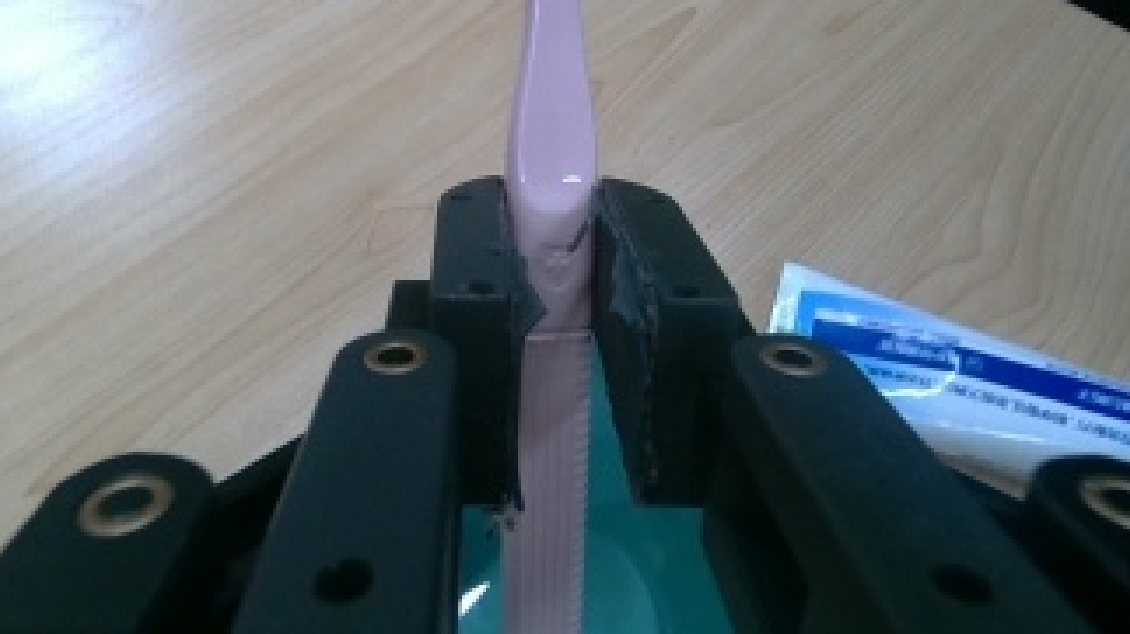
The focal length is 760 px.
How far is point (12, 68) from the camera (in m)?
0.31
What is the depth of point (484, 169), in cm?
29.7
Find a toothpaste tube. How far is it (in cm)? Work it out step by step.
Position in the image: (1005, 408)
Opposite edges: (989, 466), (1029, 350)
Size in pixels = sqrt((1029 - 989)^2 + (466 - 350)^2) = 123 px
Actual size: about 4.0 cm
Depth = focal length * actual size / size in pixels = 760 * 4.0 / 123 = 24.7 cm
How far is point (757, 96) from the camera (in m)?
0.33
